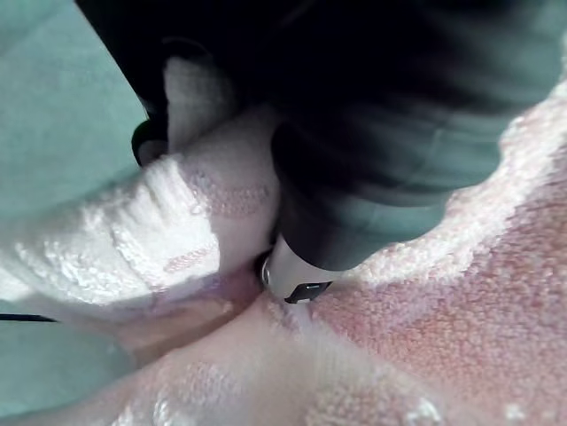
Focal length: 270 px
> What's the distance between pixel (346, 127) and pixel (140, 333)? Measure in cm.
14.0 cm.
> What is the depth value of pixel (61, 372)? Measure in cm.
16.3 cm.
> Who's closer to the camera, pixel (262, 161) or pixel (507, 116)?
Pixel (507, 116).
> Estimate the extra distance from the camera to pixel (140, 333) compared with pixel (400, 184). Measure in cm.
6.5 cm.
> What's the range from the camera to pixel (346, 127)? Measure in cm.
6.9 cm.
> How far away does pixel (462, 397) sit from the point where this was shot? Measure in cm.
11.1 cm.
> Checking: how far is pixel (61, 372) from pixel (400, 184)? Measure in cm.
21.7 cm.
